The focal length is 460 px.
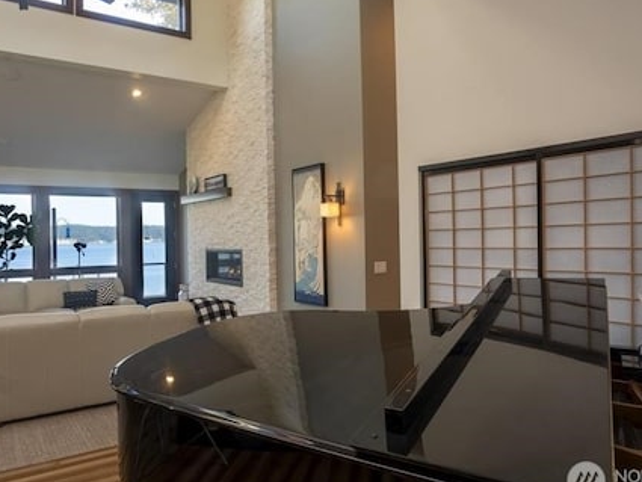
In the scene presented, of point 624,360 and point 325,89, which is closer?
point 624,360

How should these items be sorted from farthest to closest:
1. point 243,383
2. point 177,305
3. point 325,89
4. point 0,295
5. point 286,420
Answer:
point 0,295
point 325,89
point 177,305
point 243,383
point 286,420

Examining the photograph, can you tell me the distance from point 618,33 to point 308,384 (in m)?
2.39

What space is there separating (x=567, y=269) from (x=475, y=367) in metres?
1.61

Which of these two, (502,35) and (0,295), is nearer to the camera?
(502,35)

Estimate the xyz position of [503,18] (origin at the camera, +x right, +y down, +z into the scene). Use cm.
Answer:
(113, -140, 295)

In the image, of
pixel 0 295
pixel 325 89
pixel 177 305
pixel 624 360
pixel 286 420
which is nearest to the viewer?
pixel 286 420

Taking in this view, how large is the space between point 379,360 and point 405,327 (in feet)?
1.86

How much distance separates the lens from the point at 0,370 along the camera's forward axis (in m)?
3.49

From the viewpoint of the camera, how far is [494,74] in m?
3.02

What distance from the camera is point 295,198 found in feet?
18.5

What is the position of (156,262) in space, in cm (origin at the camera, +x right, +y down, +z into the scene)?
(-341, 43, 914)

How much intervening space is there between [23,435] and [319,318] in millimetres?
2650

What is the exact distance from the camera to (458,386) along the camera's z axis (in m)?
1.40

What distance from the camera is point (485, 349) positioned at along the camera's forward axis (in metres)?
1.76

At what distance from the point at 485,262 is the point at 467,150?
76 centimetres

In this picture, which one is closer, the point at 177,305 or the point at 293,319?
the point at 293,319

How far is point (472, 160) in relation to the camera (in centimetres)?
315

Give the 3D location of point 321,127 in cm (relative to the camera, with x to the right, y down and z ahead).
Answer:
(-1, -132, 529)

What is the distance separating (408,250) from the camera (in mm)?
3632

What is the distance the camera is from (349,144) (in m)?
4.93

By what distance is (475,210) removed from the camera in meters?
3.22

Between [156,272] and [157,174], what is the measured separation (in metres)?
2.03
